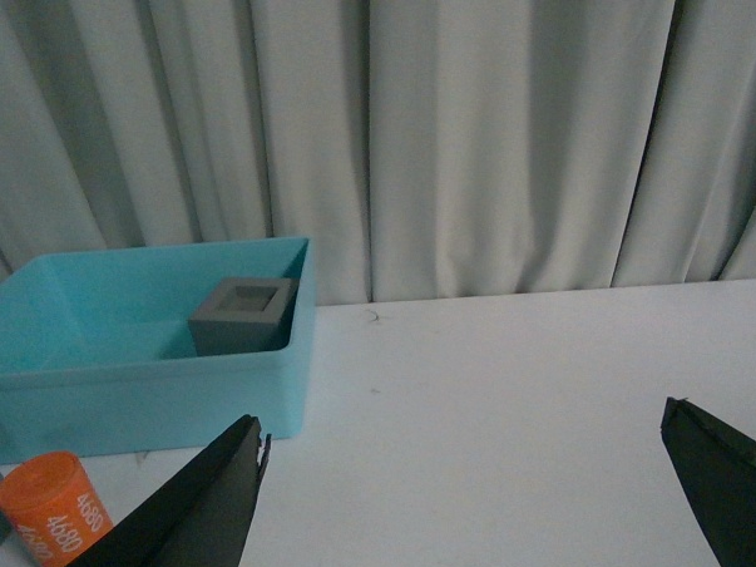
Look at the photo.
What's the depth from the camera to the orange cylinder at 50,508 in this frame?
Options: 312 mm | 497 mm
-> 312 mm
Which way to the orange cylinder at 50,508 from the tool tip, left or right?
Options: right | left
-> left
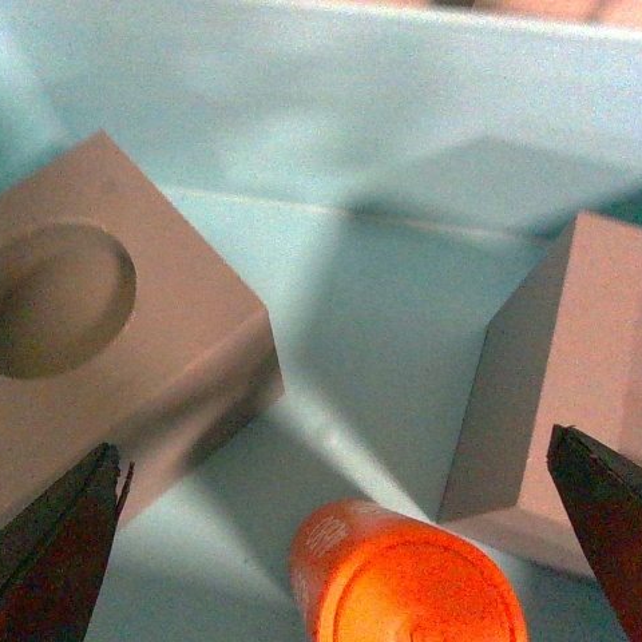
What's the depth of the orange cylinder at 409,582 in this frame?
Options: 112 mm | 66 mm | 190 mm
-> 112 mm
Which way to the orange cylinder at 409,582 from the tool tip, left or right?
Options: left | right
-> right
